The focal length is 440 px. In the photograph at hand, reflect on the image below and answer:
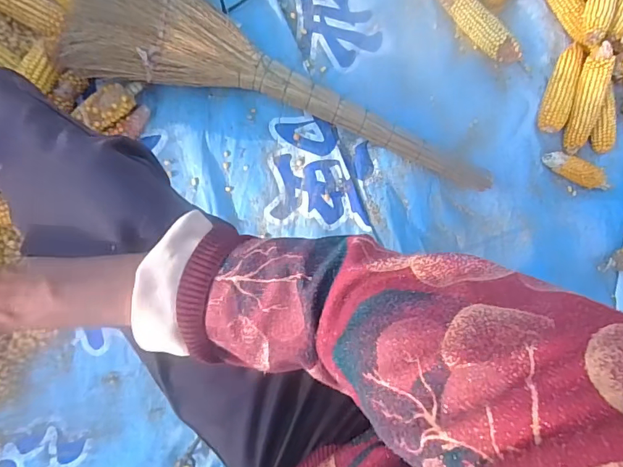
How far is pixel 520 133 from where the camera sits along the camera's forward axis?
71.2cm

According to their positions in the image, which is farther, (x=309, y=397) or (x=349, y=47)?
(x=349, y=47)

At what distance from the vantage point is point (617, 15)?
2.138 feet

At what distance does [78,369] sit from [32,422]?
9.6cm

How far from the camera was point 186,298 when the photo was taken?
11.07 inches

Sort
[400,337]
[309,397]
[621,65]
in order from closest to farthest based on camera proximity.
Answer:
[400,337], [309,397], [621,65]

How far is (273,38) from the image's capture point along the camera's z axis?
685 millimetres

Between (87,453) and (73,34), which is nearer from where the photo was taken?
(73,34)

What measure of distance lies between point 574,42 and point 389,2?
0.32 meters

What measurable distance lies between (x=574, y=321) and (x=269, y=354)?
17.7cm

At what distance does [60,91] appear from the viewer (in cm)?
65.3

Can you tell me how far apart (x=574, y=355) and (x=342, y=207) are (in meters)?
0.56

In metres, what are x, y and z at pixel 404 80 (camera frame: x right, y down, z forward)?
(0.154, -0.250, 0.703)

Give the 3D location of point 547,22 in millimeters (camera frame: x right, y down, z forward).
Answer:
(415, -372, 718)

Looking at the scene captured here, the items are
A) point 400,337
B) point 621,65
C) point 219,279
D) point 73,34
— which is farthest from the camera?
point 621,65

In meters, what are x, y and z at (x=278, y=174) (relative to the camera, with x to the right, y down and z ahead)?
(-0.047, -0.092, 0.696)

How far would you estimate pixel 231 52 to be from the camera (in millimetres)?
636

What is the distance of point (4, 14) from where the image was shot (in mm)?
675

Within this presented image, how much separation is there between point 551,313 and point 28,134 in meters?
0.37

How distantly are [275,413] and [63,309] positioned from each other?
167 millimetres

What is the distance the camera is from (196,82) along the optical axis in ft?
2.06

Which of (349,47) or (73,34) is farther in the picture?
(349,47)

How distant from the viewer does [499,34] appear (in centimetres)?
67.9
